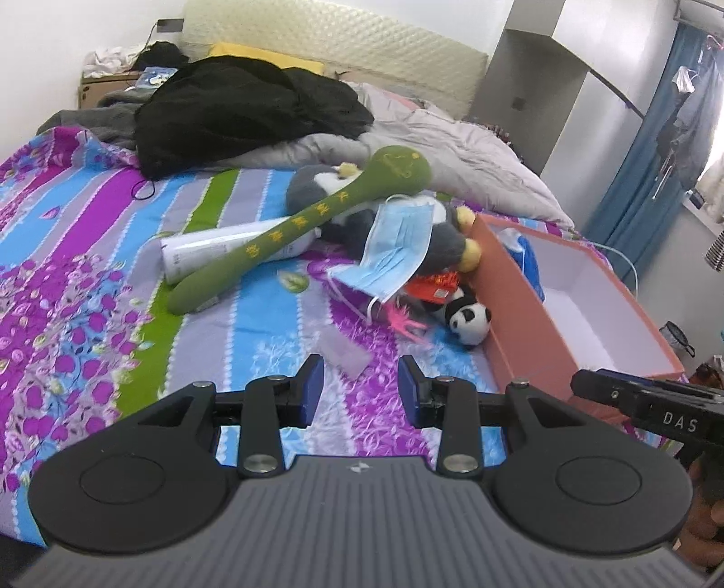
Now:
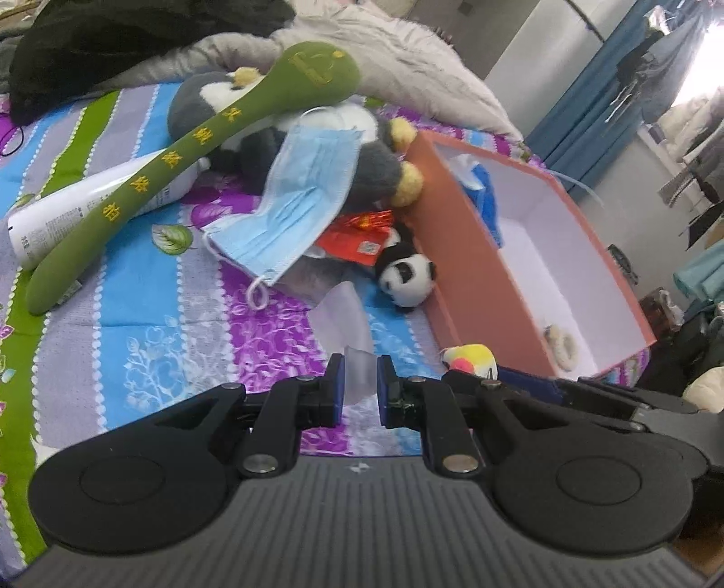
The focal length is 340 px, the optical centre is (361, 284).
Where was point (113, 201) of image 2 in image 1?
[254, 244]
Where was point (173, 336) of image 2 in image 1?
[292, 344]
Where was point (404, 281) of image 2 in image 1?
[467, 321]
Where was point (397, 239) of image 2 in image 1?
[462, 294]
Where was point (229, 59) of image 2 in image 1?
[327, 155]
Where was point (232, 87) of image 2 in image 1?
[338, 177]
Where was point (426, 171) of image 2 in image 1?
[483, 244]
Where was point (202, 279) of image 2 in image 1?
[316, 310]
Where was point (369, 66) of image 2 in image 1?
[438, 166]
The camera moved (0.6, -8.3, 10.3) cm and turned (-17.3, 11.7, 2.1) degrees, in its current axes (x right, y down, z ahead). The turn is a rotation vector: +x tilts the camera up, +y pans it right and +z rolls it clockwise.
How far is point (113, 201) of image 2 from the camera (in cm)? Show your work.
Same point in image 1: (254, 244)
Lens distortion: too large to triangulate
Depth: about 23.2 cm
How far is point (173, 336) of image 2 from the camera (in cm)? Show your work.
Same point in image 1: (292, 344)
Lens distortion: too large to triangulate
Depth: about 24.8 cm
